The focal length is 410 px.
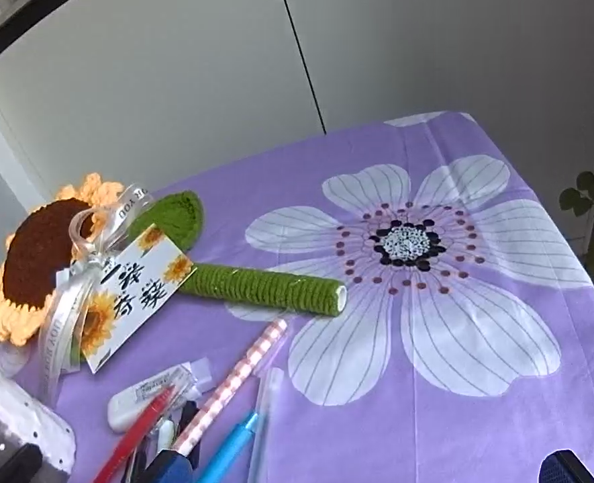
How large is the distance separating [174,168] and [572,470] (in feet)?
2.357

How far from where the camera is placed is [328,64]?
60.0cm

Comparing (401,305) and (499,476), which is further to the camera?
(401,305)

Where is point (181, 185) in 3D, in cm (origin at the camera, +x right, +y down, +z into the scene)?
(-13.7, -7.0, 47.9)

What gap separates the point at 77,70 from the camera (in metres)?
0.575

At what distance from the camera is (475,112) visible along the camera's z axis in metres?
0.638

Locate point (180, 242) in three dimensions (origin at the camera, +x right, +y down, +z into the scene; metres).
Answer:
(-0.103, -0.002, 0.361)

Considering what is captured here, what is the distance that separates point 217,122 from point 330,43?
0.216m

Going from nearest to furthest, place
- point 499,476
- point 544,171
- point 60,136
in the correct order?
point 499,476 < point 60,136 < point 544,171

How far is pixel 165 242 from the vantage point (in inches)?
12.76

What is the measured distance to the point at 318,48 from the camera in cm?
58.4

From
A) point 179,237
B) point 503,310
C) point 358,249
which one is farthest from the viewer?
point 179,237

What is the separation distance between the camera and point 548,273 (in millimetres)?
224

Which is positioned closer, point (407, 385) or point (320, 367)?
point (407, 385)

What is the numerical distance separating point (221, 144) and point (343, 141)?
1.017 ft

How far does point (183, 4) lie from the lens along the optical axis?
20.85 inches

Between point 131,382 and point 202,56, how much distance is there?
496 millimetres

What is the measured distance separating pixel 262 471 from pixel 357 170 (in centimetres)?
27.4

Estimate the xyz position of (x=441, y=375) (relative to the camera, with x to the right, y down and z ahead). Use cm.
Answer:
(7.5, 6.9, 19.9)

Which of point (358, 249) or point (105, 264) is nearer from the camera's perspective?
point (358, 249)

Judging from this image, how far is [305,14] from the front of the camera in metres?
0.549

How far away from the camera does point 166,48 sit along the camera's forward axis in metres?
0.572

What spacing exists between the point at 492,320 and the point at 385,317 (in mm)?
64
